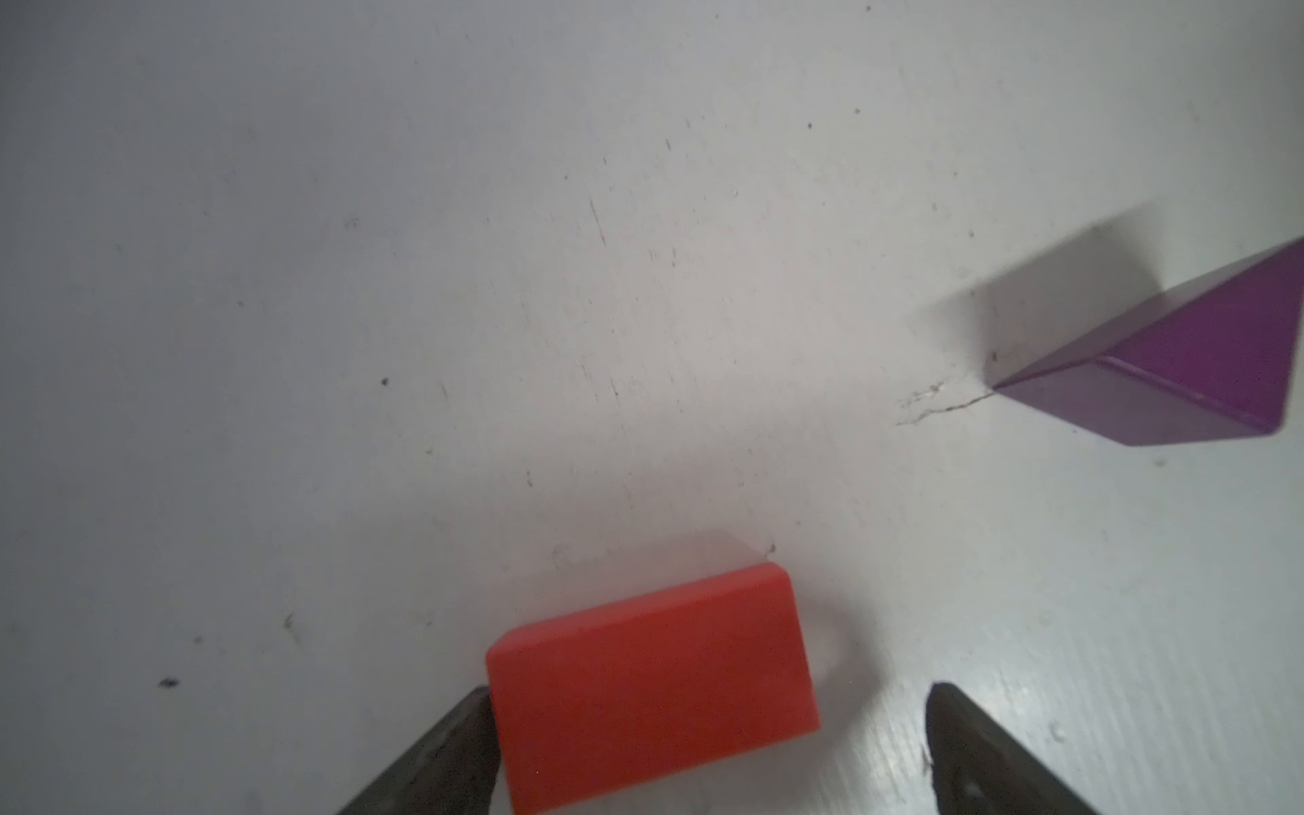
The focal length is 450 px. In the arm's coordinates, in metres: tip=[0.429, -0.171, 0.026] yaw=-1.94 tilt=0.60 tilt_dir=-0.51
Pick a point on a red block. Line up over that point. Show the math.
Red block: pixel (636, 689)
Where the gripper would land: (679, 684)
Error right in the image ≈ -0.010 m
Error up in the image ≈ 0.003 m
Image right, in the arm's axes = (cos(yaw), sin(yaw)) = (cos(-1.94), sin(-1.94)) = (-0.361, -0.933)
Image up, in the arm's axes = (-sin(yaw), cos(yaw)) = (0.933, -0.361)
Move = error right × image right + error up × image up = -0.010 × (-0.361, -0.933) + 0.003 × (0.933, -0.361) = (0.006, 0.008) m
Target = tip + move = (0.429, -0.171) + (0.006, 0.008) = (0.435, -0.163) m
Length of the move = √(0.006² + 0.008²) = 0.010 m
Lined up before the move (within 0.02 m)? 0.010 < 0.02, so yes
